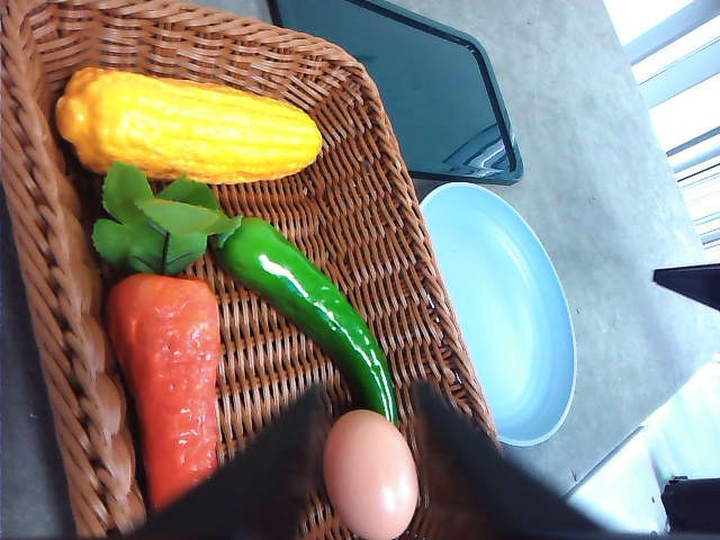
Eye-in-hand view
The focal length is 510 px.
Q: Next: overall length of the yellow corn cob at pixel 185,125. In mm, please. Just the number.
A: 130
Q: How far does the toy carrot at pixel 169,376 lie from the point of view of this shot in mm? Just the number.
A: 196
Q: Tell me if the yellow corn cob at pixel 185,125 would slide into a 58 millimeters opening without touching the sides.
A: yep
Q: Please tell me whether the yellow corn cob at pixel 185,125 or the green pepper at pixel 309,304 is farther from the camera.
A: green pepper
